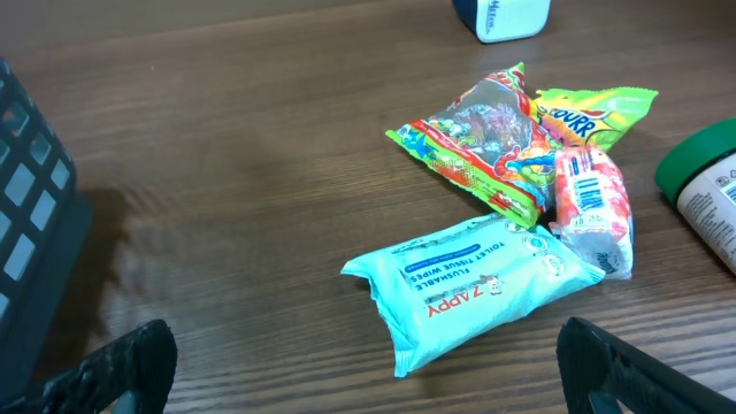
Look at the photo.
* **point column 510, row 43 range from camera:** 44.3cm
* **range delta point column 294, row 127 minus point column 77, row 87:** -8.2cm
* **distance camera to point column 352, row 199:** 29.8cm
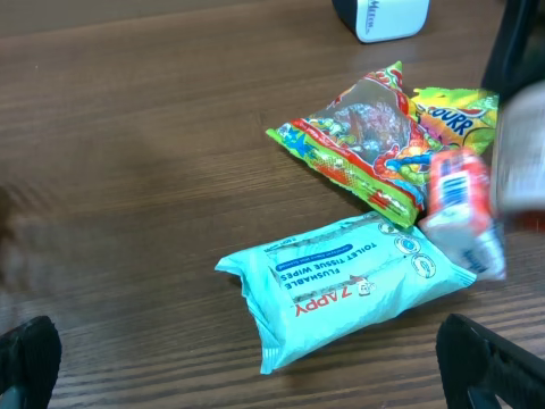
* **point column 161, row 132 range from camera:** 35.5cm
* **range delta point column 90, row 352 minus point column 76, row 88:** -19.6cm
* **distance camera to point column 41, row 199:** 30.1cm
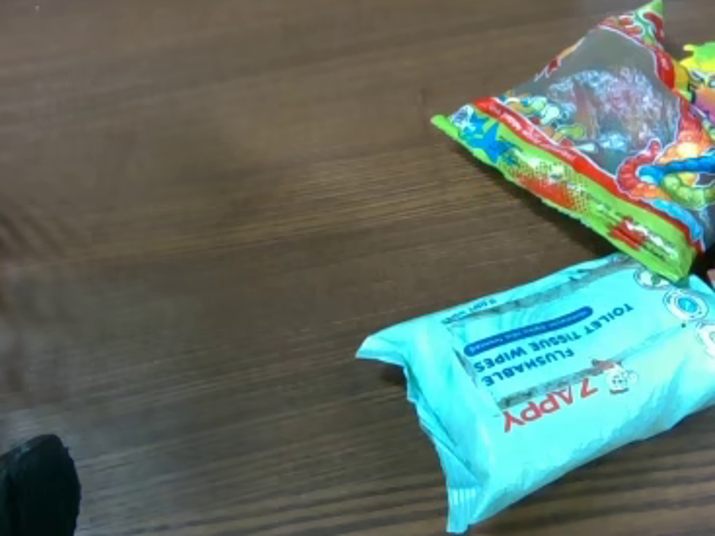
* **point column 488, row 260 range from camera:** 27.8cm
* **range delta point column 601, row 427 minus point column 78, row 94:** -20.8cm
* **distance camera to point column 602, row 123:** 27.8cm
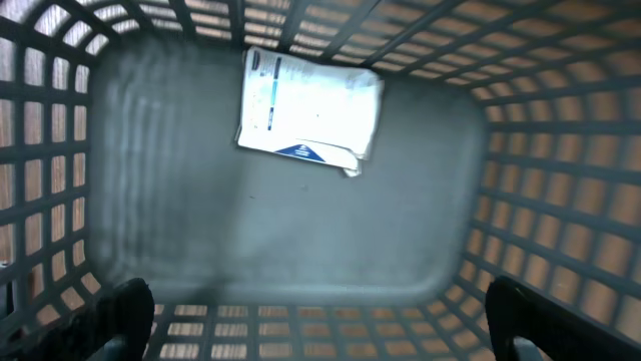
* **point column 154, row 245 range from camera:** 29.0cm
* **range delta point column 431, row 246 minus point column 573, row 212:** 10.3cm
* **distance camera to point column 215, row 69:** 27.4cm
